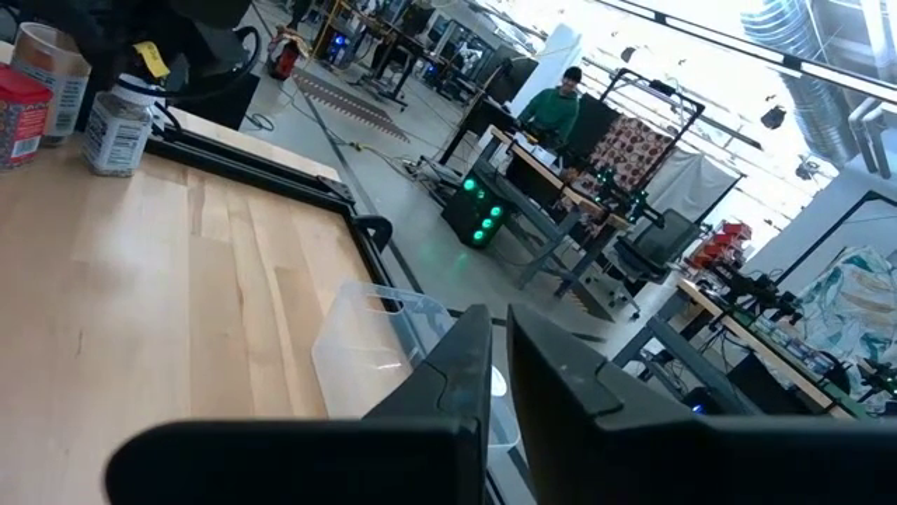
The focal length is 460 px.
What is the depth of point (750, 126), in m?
4.637
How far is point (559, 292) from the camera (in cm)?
393.1
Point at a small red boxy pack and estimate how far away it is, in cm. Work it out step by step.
Pixel: (25, 97)
Endpoints: (25, 76), (25, 162)
Span in pixels = 162 - 76 = 86 px
True span ≈ 8.0 cm
Depth = focal length · true span / span in pixels = 460 · 8.0 / 86 = 42.8 cm
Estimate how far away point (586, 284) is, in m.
4.525
